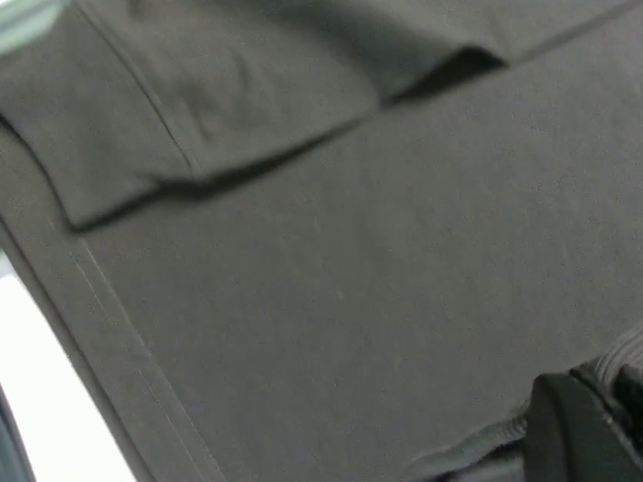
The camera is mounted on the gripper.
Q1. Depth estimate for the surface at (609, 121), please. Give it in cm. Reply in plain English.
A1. Along the camera's viewing axis, the surface at (609, 121) is 29.9 cm out.

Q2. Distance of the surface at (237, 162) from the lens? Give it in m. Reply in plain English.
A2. The estimated depth of the surface at (237, 162) from the camera is 0.293 m.

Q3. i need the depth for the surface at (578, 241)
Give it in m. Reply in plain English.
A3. The surface at (578, 241) has a depth from the camera of 0.283 m.

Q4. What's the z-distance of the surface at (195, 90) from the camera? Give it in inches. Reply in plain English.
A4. The estimated depth of the surface at (195, 90) from the camera is 11.8 in.

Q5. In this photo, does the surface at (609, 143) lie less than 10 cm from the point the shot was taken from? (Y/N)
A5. N

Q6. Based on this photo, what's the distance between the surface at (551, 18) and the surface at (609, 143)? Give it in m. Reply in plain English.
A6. The direct distance between the surface at (551, 18) and the surface at (609, 143) works out to 0.064 m.

